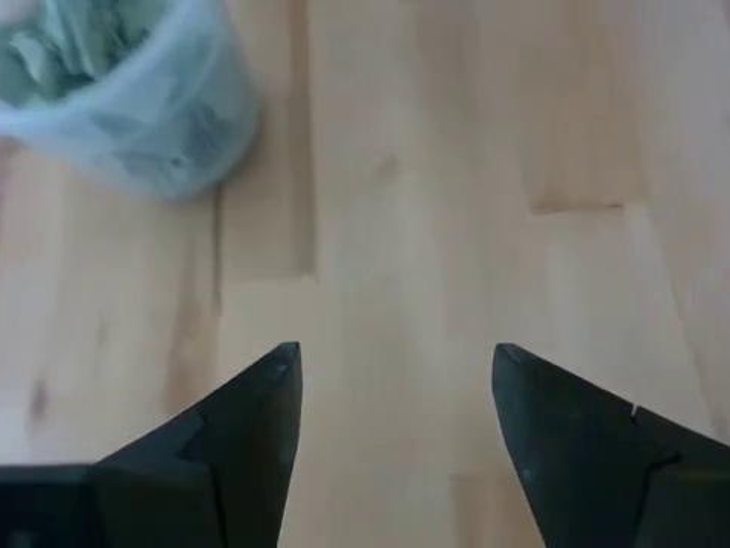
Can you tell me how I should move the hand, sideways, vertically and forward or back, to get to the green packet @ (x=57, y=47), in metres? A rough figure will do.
The green packet @ (x=57, y=47) is 0.11m to the left, 0.07m up and 0.09m forward.
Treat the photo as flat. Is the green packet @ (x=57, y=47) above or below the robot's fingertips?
The green packet @ (x=57, y=47) appears above the robot's fingertips in the photo.
